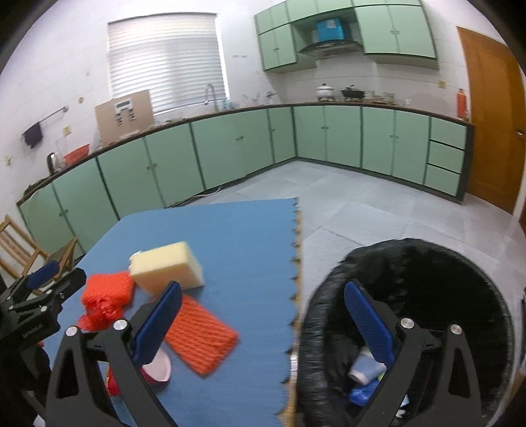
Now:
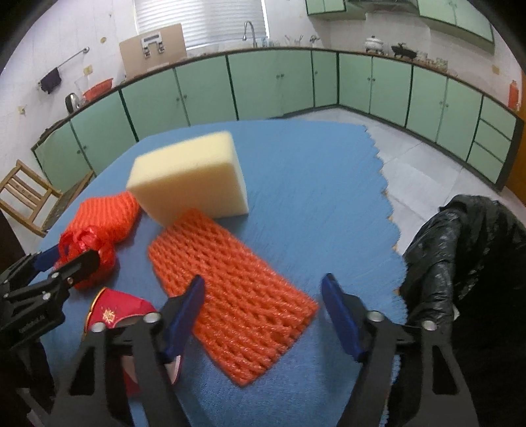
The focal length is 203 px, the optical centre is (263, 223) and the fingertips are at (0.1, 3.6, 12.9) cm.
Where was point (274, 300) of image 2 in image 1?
[215, 331]
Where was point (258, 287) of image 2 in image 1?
[207, 325]
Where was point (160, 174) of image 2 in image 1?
[148, 269]
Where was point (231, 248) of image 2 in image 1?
[193, 307]
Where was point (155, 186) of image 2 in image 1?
[146, 275]
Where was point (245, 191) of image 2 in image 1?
[200, 272]
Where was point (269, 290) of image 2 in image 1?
[212, 326]
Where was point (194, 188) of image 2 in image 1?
[168, 275]
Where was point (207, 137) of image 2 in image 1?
[172, 245]
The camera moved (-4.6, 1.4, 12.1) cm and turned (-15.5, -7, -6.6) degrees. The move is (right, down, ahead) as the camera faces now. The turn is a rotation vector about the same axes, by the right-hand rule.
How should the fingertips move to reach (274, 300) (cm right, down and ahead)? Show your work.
Same point in image 1: (215, 331)
Lens distortion: too large to triangulate
Depth ≈ 11.3 cm
Right of the camera ≈ 0.7 cm
Down from the camera ≈ 4.5 cm
Offset = (right, down, depth) - fingertips = (0.7, 4.5, 11.3) - (0.1, 3.6, 12.9) = (0.6, 0.9, -1.6) cm
If I closed now, would that point be between the fingertips? yes
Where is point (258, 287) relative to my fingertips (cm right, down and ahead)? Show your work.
Same point in image 1: (207, 325)
Lens distortion: too large to triangulate
Depth ≈ 12.0 cm
Right of the camera = (x - centre x) · depth / focal length = (258 - 263) · 12.0 / 203 = -0.3 cm
Down from the camera = (y - centre y) · depth / focal length = (287 - 223) · 12.0 / 203 = 3.8 cm
Offset = (right, down, depth) - fingertips = (-0.3, 3.8, 12.0) - (0.1, 3.6, 12.9) = (-0.4, 0.2, -0.9) cm
If I closed now, would that point be between the fingertips? yes
